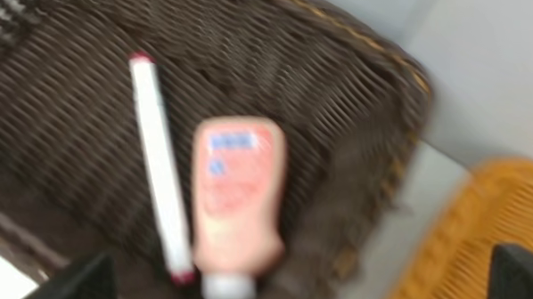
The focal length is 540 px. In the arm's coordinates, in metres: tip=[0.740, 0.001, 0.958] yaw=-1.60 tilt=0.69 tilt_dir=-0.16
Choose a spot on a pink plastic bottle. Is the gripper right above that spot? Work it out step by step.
Pink plastic bottle: at (236, 190)
Spot straight below the gripper: (256, 290)
Offset right in the picture: about -0.013 m
Offset up in the picture: about 0.054 m
Picture right, in the arm's axes = (cos(yaw), sin(yaw)) = (cos(-1.60), sin(-1.60)) = (-0.029, -1.000)
Picture up, in the arm's axes = (-sin(yaw), cos(yaw)) = (1.000, -0.029)
Move = offset right * picture right + offset up * picture up = -0.013 * (-0.029, -1.000) + 0.054 * (1.000, -0.029) = (0.054, 0.011) m
Goal = tip + move = (0.740, 0.001) + (0.054, 0.011) = (0.794, 0.012) m
Distance to move = sqrt(0.054^2 + 0.011^2) = 0.055 m
Lined up (within 0.02 m)? 0.055 >= 0.02, so no
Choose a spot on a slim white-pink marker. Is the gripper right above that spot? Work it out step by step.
Slim white-pink marker: at (161, 173)
Spot straight below the gripper: (256, 290)
Offset right in the picture: about -0.058 m
Offset up in the picture: about 0.070 m
Picture right, in the arm's axes = (cos(yaw), sin(yaw)) = (cos(-1.60), sin(-1.60)) = (-0.029, -1.000)
Picture up, in the arm's axes = (-sin(yaw), cos(yaw)) = (1.000, -0.029)
Move = offset right * picture right + offset up * picture up = -0.058 * (-0.029, -1.000) + 0.070 * (1.000, -0.029) = (0.072, 0.056) m
Goal = tip + move = (0.740, 0.001) + (0.072, 0.056) = (0.812, 0.057) m
Distance to move = sqrt(0.072^2 + 0.056^2) = 0.091 m
Lined up (within 0.02 m)? 0.091 >= 0.02, so no
